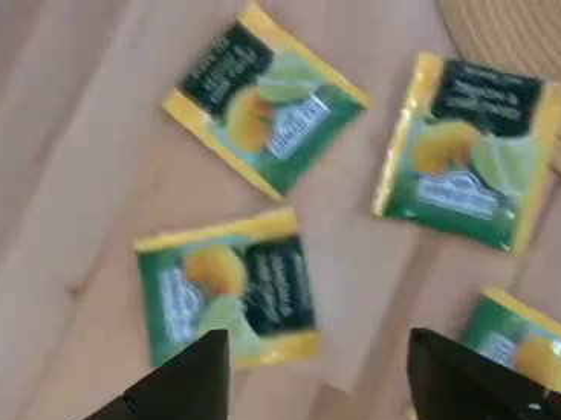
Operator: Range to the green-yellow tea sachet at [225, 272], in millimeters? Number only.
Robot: 225
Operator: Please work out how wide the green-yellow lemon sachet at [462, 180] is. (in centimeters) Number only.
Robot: 6.6
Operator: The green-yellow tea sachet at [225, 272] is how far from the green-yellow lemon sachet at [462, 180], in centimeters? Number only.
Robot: 11.1
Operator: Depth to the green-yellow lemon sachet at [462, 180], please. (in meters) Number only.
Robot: 0.214
